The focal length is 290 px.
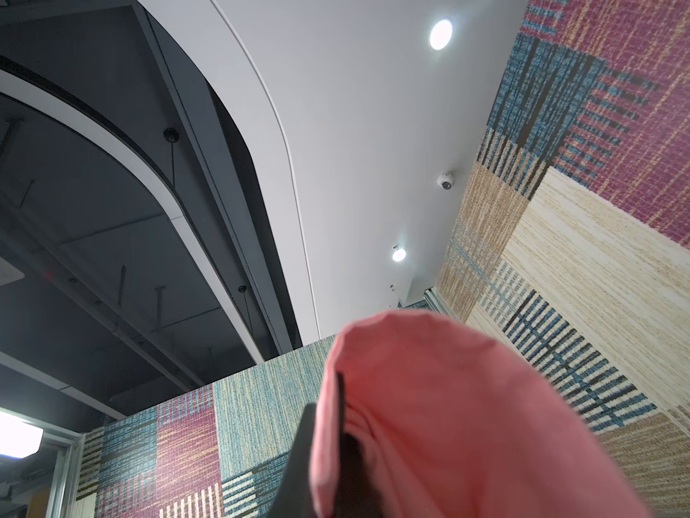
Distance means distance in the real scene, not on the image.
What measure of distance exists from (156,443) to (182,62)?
5.632 ft

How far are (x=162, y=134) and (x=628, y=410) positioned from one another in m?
2.605

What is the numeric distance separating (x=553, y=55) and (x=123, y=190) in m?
2.721

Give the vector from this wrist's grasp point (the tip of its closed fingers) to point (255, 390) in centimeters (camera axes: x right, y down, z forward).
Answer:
(-23.2, 27.3, 66.3)

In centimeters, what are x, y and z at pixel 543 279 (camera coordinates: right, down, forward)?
(34.9, 3.3, 54.7)

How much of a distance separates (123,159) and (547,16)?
5.101 feet

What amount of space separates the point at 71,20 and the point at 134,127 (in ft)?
1.942

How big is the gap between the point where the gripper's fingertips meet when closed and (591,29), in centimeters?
51.0

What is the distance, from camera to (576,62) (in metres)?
0.394

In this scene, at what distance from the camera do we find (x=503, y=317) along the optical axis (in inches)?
26.37

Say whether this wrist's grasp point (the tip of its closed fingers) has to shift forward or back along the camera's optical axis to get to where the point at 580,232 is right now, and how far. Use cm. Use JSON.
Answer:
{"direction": "forward", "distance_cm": 36.8}

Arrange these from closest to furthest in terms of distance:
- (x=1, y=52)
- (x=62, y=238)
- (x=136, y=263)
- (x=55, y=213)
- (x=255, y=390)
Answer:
(x=255, y=390), (x=1, y=52), (x=55, y=213), (x=62, y=238), (x=136, y=263)

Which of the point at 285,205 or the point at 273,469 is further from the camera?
the point at 285,205

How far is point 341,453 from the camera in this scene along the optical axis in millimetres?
71

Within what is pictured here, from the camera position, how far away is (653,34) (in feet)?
1.077

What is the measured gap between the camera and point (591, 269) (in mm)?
469

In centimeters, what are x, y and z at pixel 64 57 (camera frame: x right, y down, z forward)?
(-163.8, -109.8, 156.2)

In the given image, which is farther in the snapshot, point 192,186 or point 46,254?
point 192,186

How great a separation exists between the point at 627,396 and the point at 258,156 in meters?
1.589

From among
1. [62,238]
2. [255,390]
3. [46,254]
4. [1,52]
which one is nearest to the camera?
[255,390]

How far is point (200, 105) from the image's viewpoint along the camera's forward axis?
170.4 centimetres

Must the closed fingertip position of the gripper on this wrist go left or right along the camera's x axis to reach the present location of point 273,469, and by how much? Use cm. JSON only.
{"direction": "left", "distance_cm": 15.8}

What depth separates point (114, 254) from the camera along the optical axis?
2.520m

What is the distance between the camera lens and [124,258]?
258.2 centimetres

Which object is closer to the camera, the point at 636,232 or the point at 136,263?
the point at 636,232

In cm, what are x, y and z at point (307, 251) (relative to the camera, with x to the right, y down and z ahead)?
(-30.1, -5.6, 226.7)

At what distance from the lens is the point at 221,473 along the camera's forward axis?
651 mm
